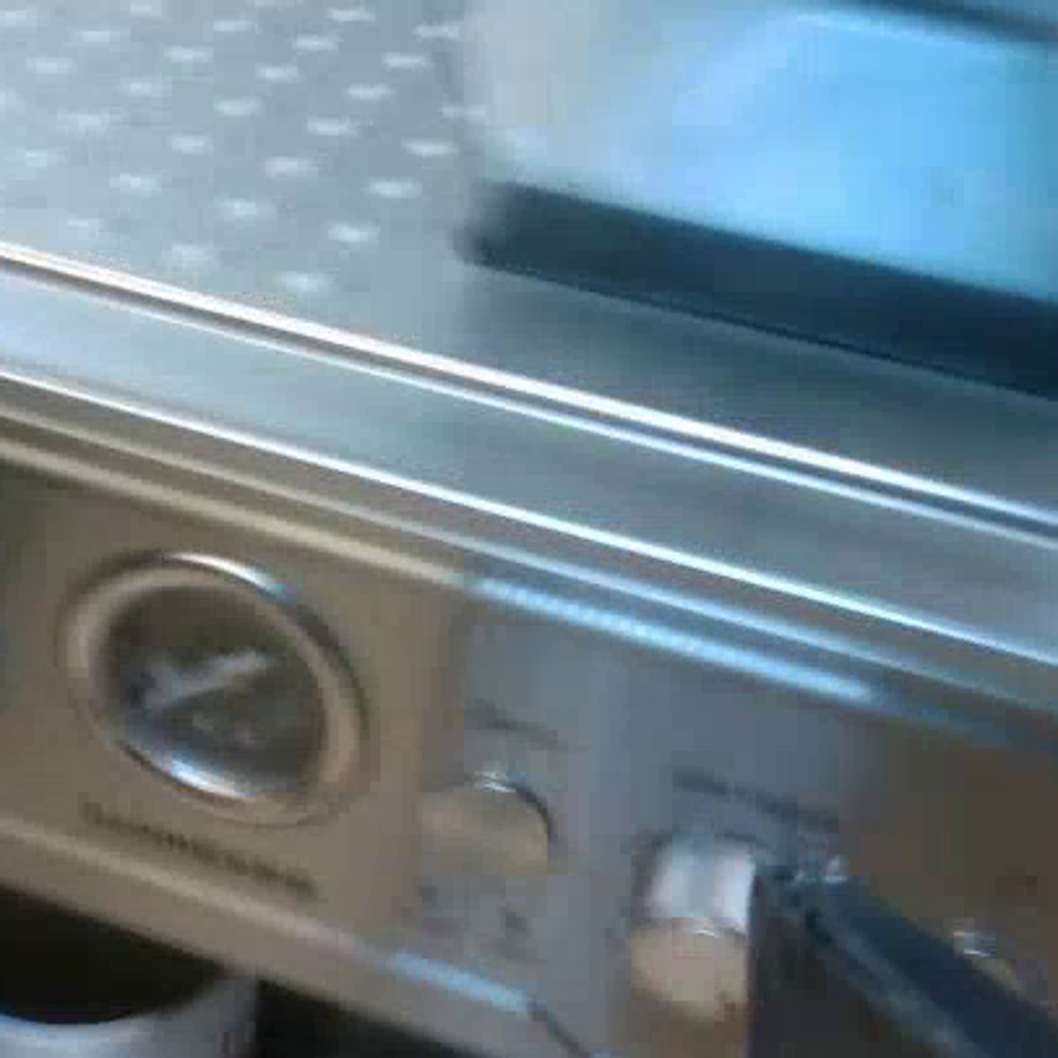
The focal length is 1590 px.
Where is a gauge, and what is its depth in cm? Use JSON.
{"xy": [196, 663], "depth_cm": 22.8}
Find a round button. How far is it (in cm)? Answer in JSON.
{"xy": [486, 822], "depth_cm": 22.4}
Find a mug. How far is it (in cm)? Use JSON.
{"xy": [97, 1041], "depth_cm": 34.6}
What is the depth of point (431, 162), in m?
0.28
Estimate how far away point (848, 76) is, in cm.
21.5
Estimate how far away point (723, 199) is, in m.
0.23
